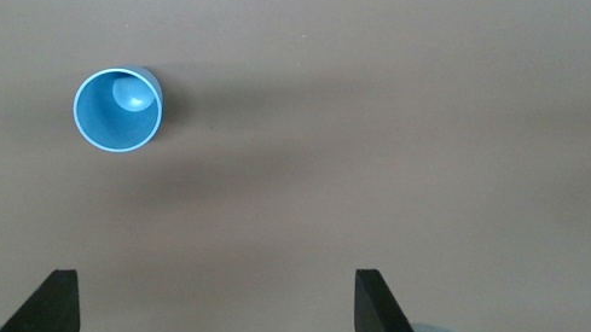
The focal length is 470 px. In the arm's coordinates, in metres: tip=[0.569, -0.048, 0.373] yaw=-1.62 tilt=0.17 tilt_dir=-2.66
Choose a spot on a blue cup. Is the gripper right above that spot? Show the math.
Blue cup: pixel (119, 103)
Going straight down, the gripper lands at: (210, 82)
Error right in the image ≈ -0.101 m
Error up in the image ≈ -0.018 m
Image right, in the arm's axes = (cos(yaw), sin(yaw)) = (cos(-1.62), sin(-1.62)) = (-0.049, -0.999)
Image up, in the arm's axes = (-sin(yaw), cos(yaw)) = (0.999, -0.049)
Move = error right × image right + error up × image up = -0.101 × (-0.049, -0.999) + (-0.018) × (0.999, -0.049) = (-0.013, 0.102) m
Target = tip + move = (0.569, -0.048) + (-0.013, 0.102) = (0.556, 0.054) m
Distance to move = √((-0.013)² + 0.102²) = 0.103 m
Lined up (within 0.02 m)? 0.103 ≥ 0.02, so no
